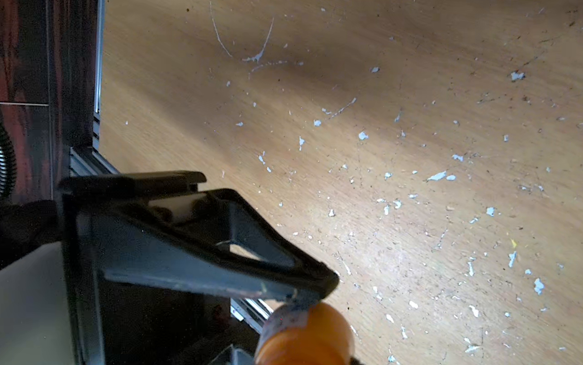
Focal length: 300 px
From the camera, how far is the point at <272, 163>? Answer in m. Maybe 0.345 m.
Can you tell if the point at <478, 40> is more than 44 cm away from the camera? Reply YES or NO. NO.
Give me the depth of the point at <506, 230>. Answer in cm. Its depth is about 22.8 cm.
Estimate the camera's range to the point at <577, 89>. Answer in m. 0.198 m.
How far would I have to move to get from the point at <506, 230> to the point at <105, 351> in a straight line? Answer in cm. They're about 26.3 cm apart.
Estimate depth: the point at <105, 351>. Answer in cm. It's about 11.0 cm away.
